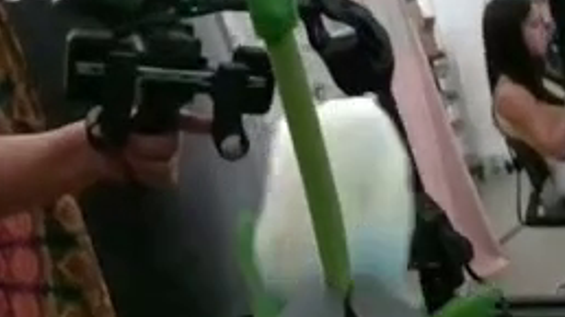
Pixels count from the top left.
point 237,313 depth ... 308.4 cm
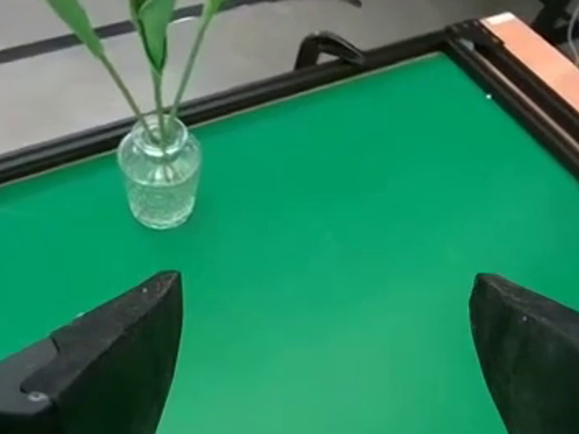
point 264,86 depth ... 62.2 cm
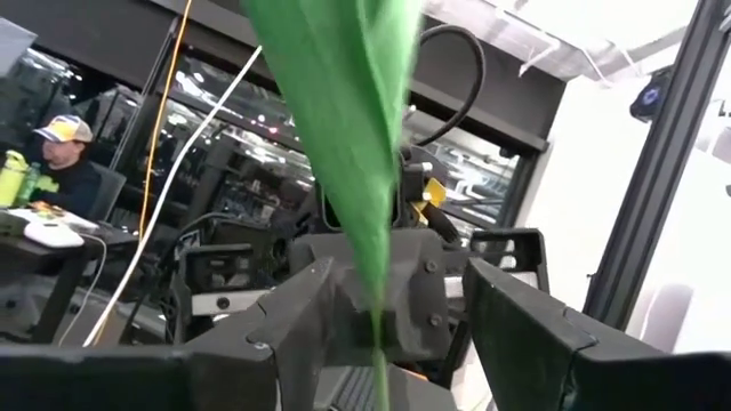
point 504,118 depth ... 320.2 cm
